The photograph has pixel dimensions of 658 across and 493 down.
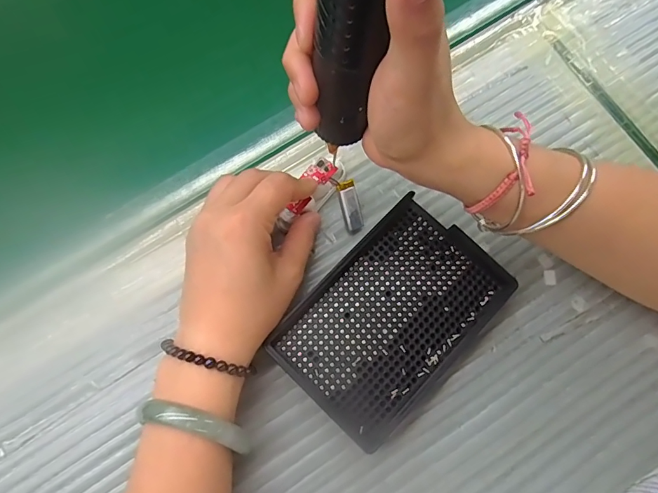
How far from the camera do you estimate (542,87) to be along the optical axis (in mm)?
335

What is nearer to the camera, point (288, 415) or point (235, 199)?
point (235, 199)

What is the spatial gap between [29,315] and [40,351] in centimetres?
2.5

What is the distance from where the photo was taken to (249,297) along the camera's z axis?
23.8 centimetres

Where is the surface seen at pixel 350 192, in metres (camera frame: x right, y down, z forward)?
(0.014, -0.036, 0.297)

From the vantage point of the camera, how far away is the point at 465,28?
35.7cm

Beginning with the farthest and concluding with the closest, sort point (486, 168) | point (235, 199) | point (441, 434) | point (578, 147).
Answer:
point (578, 147), point (441, 434), point (235, 199), point (486, 168)

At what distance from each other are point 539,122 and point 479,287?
14.4 centimetres

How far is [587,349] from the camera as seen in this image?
0.289m

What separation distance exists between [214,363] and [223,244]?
6.3 centimetres

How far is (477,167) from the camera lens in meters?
0.217

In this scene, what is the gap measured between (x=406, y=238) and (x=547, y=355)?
0.396 feet

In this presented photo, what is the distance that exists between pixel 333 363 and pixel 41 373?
18.3 cm

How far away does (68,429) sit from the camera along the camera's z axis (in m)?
0.270

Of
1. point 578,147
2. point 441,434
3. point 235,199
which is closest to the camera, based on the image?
point 235,199

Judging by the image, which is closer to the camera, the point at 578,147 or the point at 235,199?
the point at 235,199

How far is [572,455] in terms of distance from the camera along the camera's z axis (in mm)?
272

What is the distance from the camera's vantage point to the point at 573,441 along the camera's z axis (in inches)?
10.81

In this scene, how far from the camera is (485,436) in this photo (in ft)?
0.896

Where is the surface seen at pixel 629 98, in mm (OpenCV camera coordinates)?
(228, -112, 332)

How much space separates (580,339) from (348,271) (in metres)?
0.160

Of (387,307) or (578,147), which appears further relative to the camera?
(578,147)

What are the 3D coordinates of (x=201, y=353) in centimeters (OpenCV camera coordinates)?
(-6.7, 5.7, 23.2)
